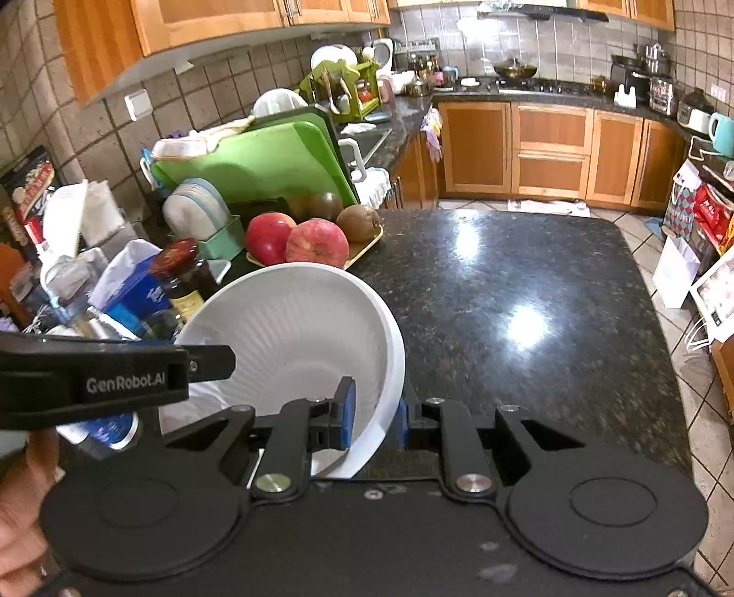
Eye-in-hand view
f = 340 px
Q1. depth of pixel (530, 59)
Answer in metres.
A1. About 2.104 m.

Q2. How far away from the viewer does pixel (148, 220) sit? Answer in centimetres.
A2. Its depth is about 87.8 cm.

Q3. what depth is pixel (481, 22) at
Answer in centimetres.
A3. 198.9 cm, roughly.

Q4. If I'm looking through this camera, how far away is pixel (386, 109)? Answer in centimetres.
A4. Looks like 185.6 cm.

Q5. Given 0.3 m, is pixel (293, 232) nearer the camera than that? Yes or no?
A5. no

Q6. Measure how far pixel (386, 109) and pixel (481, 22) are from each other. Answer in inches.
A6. About 53.5 in.

